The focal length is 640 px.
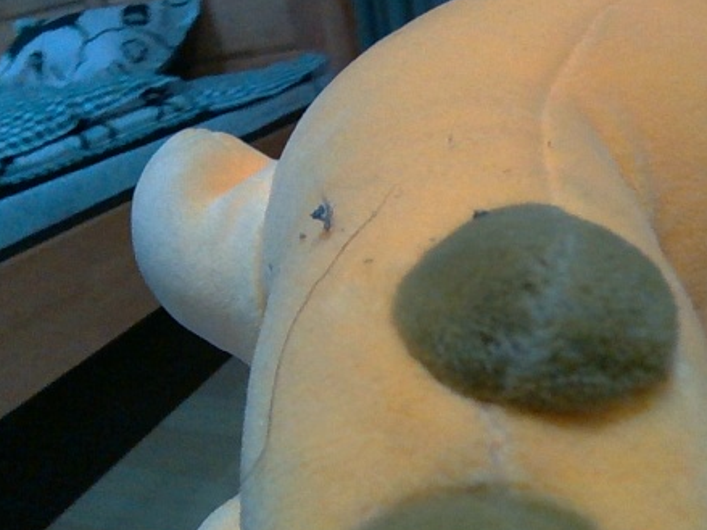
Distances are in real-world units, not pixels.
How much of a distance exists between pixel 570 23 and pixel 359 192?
0.045 m

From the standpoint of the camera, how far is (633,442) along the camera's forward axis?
0.055 meters

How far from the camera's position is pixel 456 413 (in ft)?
0.186

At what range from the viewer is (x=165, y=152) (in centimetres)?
14.4

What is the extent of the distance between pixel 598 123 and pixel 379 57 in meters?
0.036

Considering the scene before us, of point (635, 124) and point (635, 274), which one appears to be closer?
point (635, 274)

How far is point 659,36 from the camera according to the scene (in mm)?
93

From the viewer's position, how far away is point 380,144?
0.268 feet

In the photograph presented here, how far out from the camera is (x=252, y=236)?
0.115 m

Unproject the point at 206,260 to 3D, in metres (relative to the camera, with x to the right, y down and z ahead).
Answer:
(-0.027, -0.001, 0.121)

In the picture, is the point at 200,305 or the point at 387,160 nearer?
the point at 387,160

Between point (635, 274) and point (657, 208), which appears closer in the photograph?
point (635, 274)

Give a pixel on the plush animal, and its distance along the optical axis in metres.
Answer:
(532, 169), 0.071 metres

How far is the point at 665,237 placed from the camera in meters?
0.085

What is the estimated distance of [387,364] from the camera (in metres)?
0.061

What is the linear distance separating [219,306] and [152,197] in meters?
0.033

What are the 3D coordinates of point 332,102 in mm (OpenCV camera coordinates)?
(-3, -25, 101)

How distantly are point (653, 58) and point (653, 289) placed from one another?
4.6 centimetres
